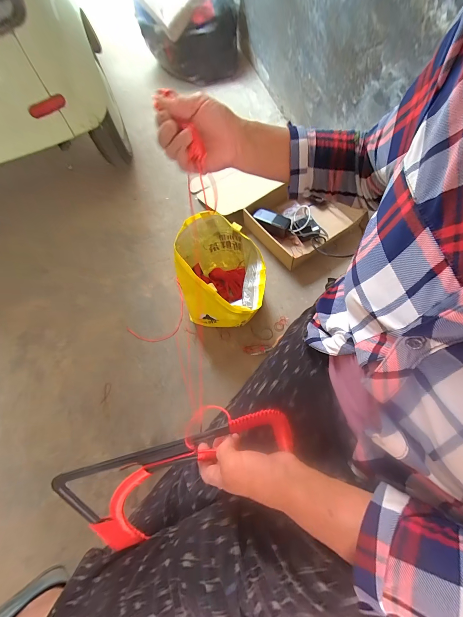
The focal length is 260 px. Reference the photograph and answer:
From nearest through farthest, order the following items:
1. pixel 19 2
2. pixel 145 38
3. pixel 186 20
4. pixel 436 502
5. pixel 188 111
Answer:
pixel 436 502
pixel 188 111
pixel 19 2
pixel 186 20
pixel 145 38

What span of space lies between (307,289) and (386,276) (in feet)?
1.900

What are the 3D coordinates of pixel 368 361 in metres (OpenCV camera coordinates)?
(0.141, 0.055, 0.261)

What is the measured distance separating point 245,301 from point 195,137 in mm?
378

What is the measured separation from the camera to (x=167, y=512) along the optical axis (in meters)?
0.439

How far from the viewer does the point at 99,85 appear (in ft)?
2.926

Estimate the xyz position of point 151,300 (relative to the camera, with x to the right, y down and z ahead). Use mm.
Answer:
(-253, -21, 843)

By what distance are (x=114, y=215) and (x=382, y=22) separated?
3.105ft

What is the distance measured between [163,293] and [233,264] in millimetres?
245

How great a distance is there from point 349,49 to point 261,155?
2.039 ft

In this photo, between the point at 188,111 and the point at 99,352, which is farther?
the point at 99,352

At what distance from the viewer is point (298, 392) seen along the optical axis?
0.352 meters

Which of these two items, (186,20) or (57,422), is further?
(186,20)

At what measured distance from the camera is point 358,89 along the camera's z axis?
0.726 m

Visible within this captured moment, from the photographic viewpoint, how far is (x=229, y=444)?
0.318 metres

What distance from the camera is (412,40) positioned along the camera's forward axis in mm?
551

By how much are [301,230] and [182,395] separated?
636 mm

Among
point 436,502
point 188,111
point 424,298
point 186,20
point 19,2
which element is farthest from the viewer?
point 186,20

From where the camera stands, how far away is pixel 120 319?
0.822 meters

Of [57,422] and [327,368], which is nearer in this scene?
[327,368]

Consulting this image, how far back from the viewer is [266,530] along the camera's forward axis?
1.061ft

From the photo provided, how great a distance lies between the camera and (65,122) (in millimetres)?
805

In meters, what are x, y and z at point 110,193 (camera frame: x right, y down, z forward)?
(-0.476, -0.450, 1.061)
